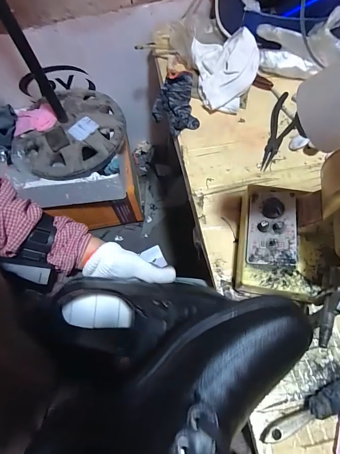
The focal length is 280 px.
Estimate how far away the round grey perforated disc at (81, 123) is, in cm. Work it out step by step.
Edge pixels: (14, 137), (125, 137)
Real size ≈ 29.3 cm
Size in pixels = 125 − 14 = 111 px
Depth = focal length × real size ÷ size in pixels = 280 × 29.3 ÷ 111 = 73.9 cm
